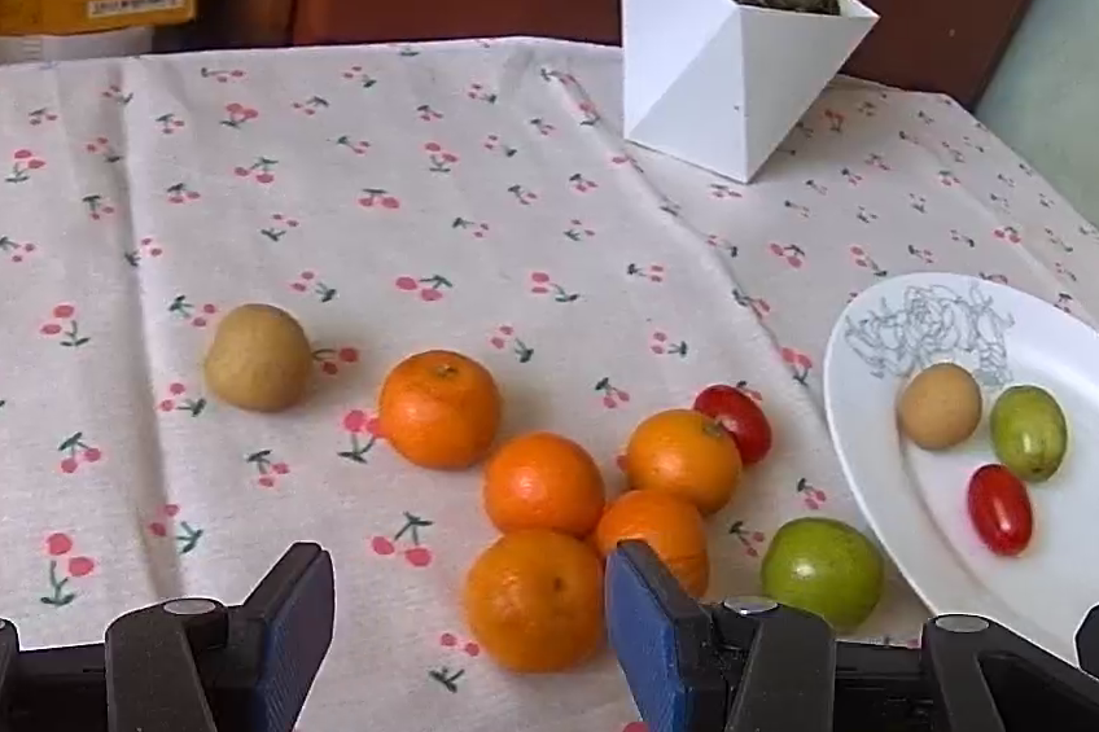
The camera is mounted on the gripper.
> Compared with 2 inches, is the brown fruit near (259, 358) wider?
nope
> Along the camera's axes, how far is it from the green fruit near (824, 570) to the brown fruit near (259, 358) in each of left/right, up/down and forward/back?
left 5.5 inches; up 2.1 inches; forward 0.5 inches
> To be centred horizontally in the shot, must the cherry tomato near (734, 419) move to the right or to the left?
left
